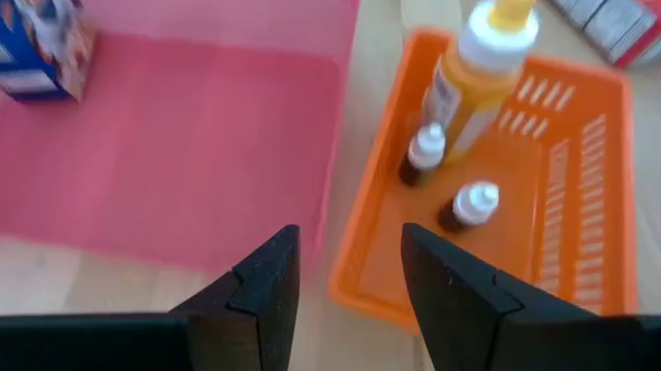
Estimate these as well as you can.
Check whether the yellow mustard bottle near <480, 62> sits less than 5 centimetres away from the jaw tips. no
